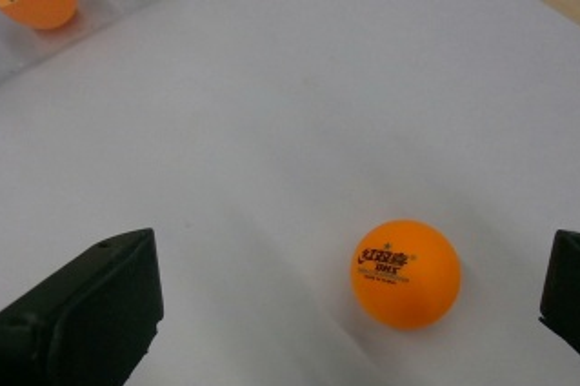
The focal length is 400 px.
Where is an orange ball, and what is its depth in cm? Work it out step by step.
Position in the image: (404, 264)
Edges: (351, 274), (459, 274)
Apparent span = 459 - 351 = 108 px
Physical span ≈ 3.6 cm
Depth = focal length · physical span / apparent span = 400 · 3.6 / 108 = 13.3 cm
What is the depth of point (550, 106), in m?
0.200
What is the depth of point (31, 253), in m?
0.166
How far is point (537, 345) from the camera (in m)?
0.154
